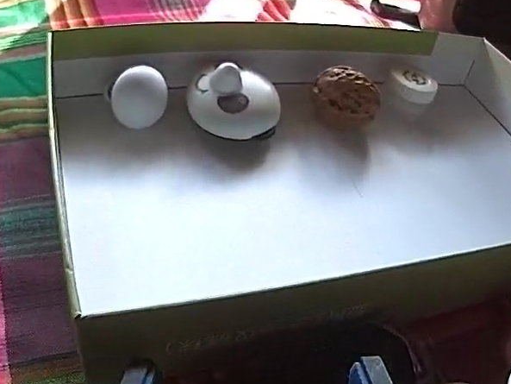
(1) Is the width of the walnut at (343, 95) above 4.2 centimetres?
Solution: no
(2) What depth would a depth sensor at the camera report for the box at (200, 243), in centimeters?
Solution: The depth is 18.0 centimetres.
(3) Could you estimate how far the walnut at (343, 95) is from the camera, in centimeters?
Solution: About 22.5 centimetres.
